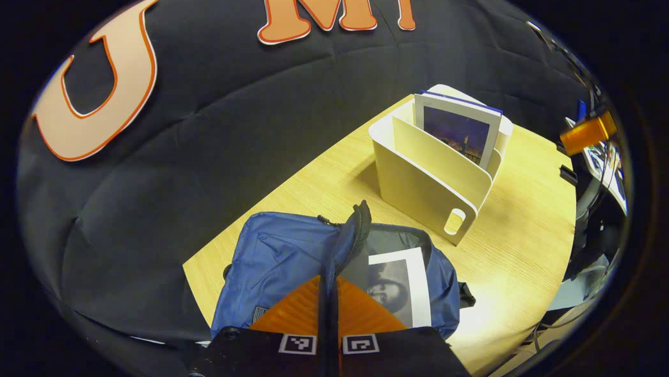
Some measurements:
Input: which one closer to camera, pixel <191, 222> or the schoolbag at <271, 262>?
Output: The schoolbag at <271, 262>.
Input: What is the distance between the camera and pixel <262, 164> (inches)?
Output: 19.2 inches.
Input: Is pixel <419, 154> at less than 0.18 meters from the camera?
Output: No.
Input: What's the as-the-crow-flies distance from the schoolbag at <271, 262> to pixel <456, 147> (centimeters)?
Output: 41.8 centimeters.
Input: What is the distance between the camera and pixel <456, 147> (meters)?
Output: 0.342 meters.
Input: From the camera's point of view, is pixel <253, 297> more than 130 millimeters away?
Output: Yes.
